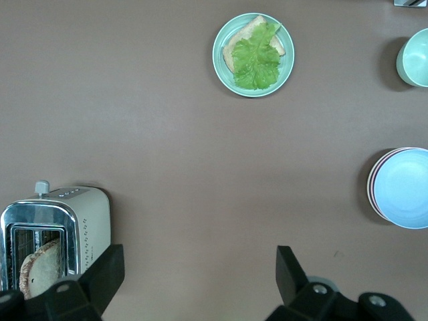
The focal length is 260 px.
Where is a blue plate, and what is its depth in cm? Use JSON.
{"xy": [402, 188], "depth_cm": 65.8}
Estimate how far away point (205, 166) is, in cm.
66.0
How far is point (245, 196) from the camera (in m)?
0.668
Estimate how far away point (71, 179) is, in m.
0.658
